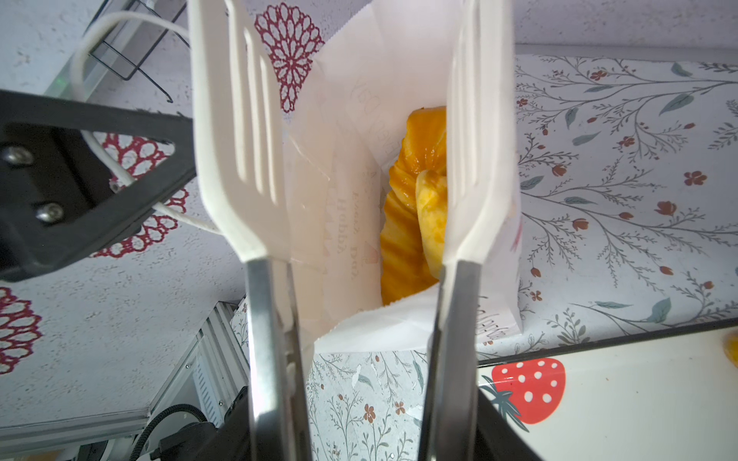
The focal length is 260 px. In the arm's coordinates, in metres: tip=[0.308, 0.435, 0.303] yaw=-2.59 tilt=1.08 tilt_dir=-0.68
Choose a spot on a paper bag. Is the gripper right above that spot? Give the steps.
Paper bag: at (378, 75)
Going straight down, the gripper lands at: (363, 371)
Offset right in the picture ≈ -0.007 m, ignoring height (the point only appears right of the landing spot because of the viewpoint)
Offset up in the picture ≈ 0.226 m
Picture right, in the arm's axes = (cos(yaw), sin(yaw)) = (cos(-2.59), sin(-2.59)) = (-0.852, -0.524)
Picture up, in the arm's axes = (-sin(yaw), cos(yaw)) = (0.524, -0.852)
Move = offset right * picture right + offset up * picture up = -0.007 * (-0.852, -0.524) + 0.226 * (0.524, -0.852) = (0.124, -0.189) m
Target = tip + move = (0.308, 0.435) + (0.124, -0.189) = (0.432, 0.246) m
Distance to move = sqrt(0.124^2 + (-0.189)^2) = 0.226 m
Lined up (within 0.02 m)? 0.226 >= 0.02, so no
